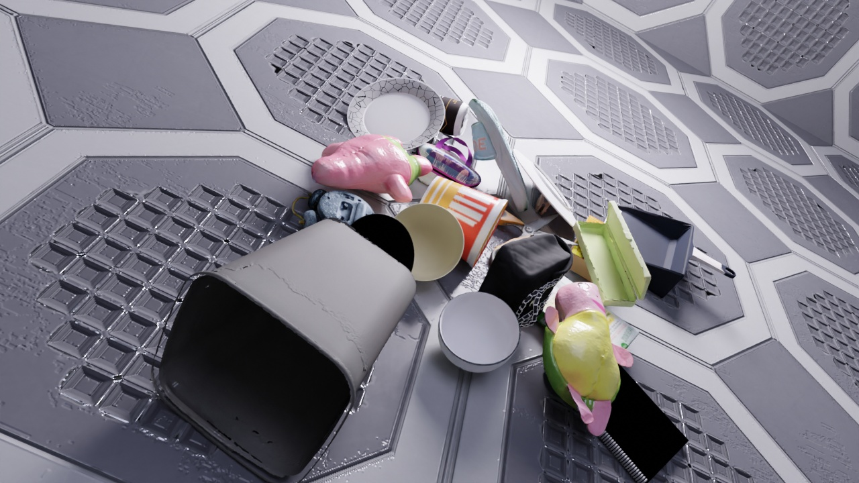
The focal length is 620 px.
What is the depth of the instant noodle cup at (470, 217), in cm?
102.0
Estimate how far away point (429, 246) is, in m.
0.915
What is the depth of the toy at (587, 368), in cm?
89.2
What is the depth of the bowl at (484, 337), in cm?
85.9
